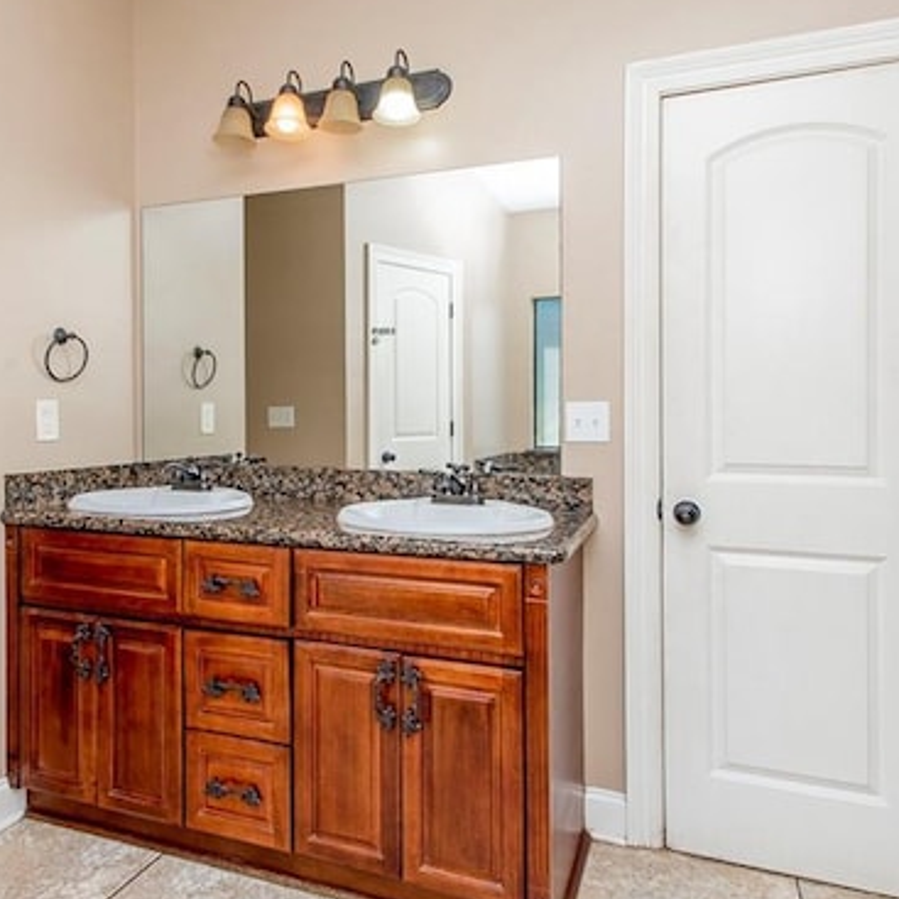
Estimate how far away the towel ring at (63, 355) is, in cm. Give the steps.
Endpoints: (60, 326), (60, 384)
Actual size ~ 17.0 cm
Size in the image = 384 - 326 = 58 px
Focal length ~ 810 px
Distance = focal length * actual size / size in the image = 810 * 17.0 / 58 = 237.4 cm
